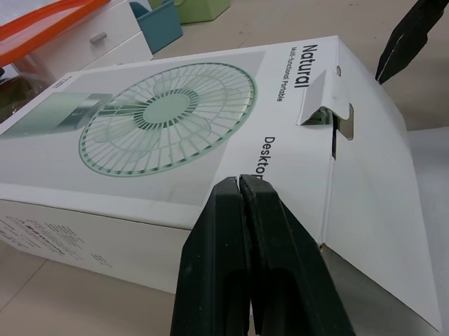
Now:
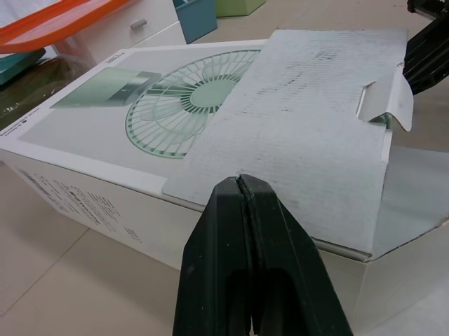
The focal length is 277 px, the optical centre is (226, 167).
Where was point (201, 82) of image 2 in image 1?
[153, 99]
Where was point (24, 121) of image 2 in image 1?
out of view
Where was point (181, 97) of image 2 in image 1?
[134, 115]
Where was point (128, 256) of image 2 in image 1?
[94, 279]
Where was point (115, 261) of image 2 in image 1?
[81, 286]
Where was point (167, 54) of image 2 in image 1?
[121, 70]
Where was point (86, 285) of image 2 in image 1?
[52, 314]
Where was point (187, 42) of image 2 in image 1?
[152, 51]
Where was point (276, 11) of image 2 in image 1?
[239, 15]
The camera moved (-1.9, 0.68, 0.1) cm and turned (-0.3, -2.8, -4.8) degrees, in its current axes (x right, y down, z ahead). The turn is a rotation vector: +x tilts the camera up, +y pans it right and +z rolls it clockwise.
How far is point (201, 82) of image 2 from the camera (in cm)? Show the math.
In image 1: (153, 99)
Lens distortion: small
Corrected for the turn = (153, 99) rotated by (0.3, 2.8, 4.8) degrees = (173, 93)
Parallax in x = 173 − 201 = -28 px
Pixels from centre = 173 − 226 = -53 px
Depth = (focal length × move right − pixels from centre × move ahead) / parallax = (277 × (-1.9) − (-53) × 0.1) / (-28) = (-526.3 − (-5.3)) / (-28) = -521 / (-28) = 18.6 cm
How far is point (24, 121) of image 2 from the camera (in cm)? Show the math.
In image 1: out of view, so can't triangulate
Depth ≈ 20.0 cm
